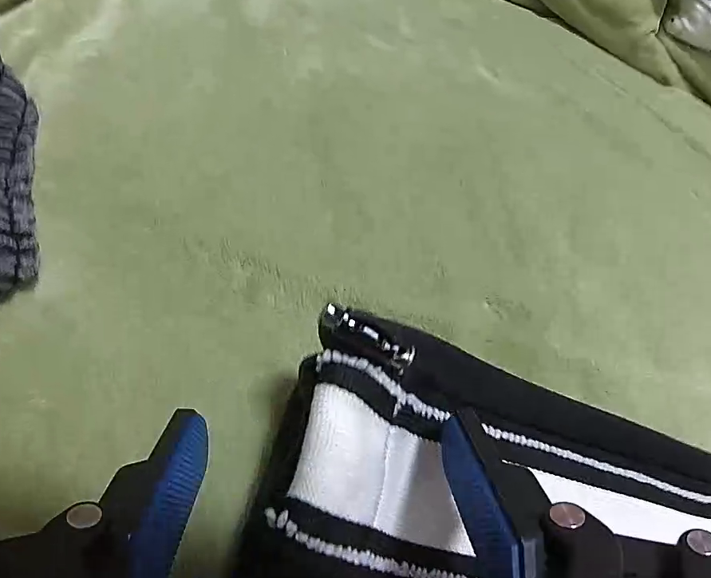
Question: If you stretched a string from point 658,401 straight to point 637,556, how long would it be?
Answer: 13.3 cm

Question: Tell me the distance between point 559,152 and point 69,172.
Answer: 27.0 cm

Question: How far is point 69,172 from me, looking through this camera?
Answer: 17.1 cm

Question: 6 cm: is point 332,324 farther than that from the camera?
Answer: yes

Question: Depth reading at point 658,401?
Answer: 17.4 cm

Question: Is the camera closer to point 220,346 than to point 353,479?
Answer: no

